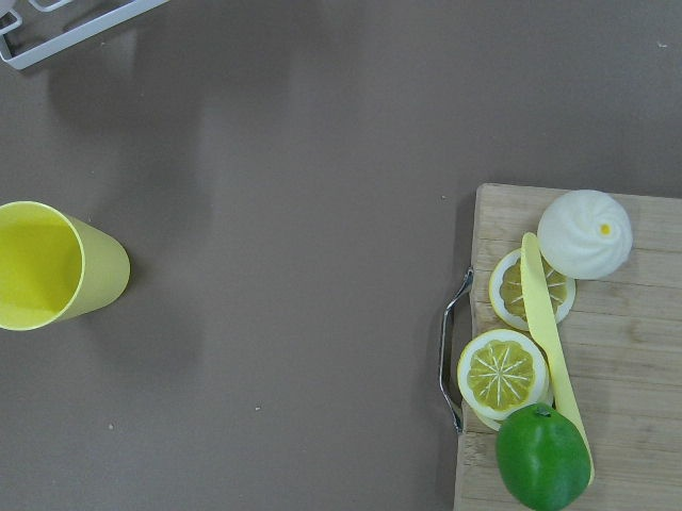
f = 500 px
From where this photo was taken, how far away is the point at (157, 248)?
~14.5 inches.
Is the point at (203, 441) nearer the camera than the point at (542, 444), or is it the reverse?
The point at (542, 444).
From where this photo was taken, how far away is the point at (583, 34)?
~14.6 inches.
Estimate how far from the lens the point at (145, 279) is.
~14.5 inches.
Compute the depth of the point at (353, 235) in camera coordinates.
~14.4 inches.
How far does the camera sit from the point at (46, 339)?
~14.4 inches.
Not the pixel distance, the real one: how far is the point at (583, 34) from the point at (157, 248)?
~14.1 inches.
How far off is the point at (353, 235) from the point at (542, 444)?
~7.2 inches.
